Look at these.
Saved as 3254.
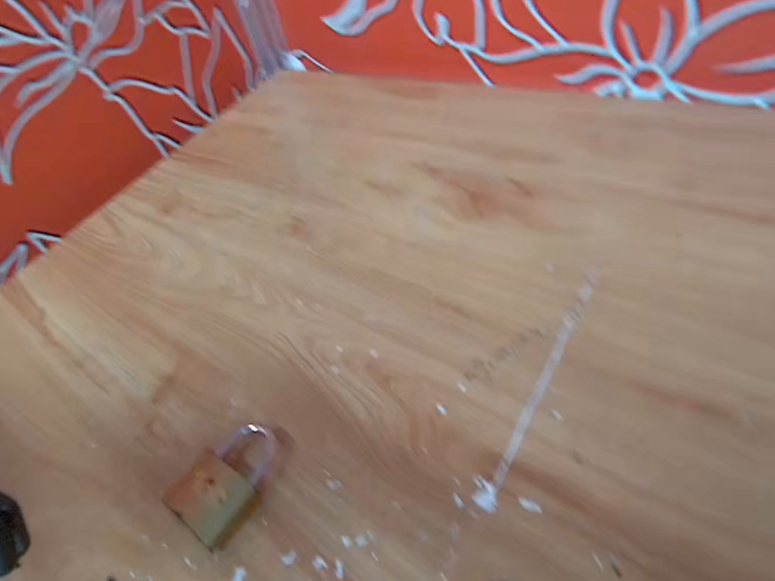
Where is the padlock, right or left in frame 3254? left
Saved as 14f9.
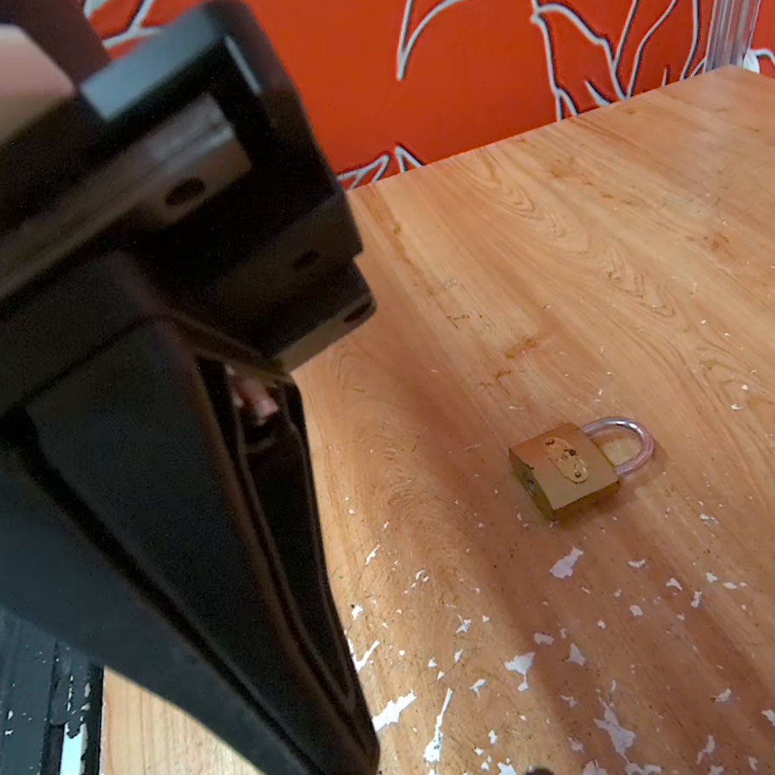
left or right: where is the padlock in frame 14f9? right
